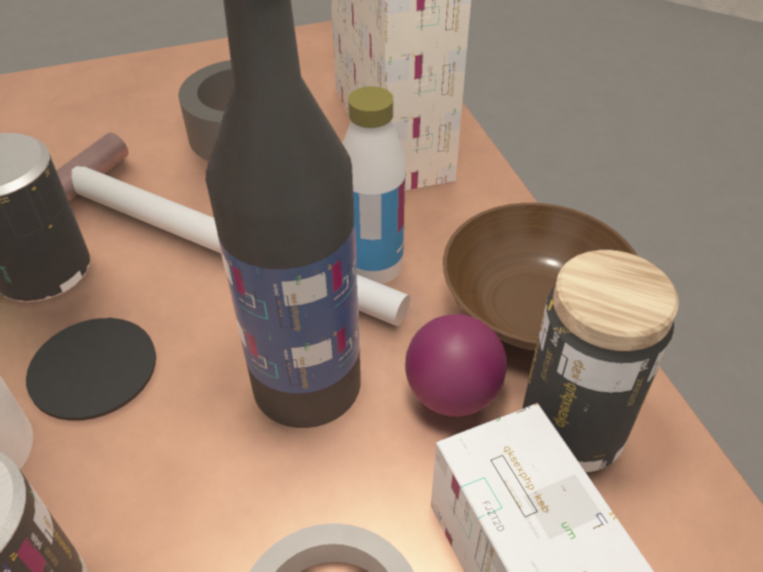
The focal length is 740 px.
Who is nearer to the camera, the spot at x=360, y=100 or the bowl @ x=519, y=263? The spot at x=360, y=100
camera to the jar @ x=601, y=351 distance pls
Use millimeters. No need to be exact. About 385 millimetres
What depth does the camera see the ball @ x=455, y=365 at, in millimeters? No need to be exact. About 455 millimetres
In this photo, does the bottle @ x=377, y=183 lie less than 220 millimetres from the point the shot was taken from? No
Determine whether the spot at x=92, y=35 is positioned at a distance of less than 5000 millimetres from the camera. Yes
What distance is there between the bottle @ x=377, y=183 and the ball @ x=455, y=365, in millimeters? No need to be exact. About 141 millimetres
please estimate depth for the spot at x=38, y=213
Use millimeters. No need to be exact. About 523 millimetres
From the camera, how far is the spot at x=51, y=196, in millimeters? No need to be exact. About 530 millimetres
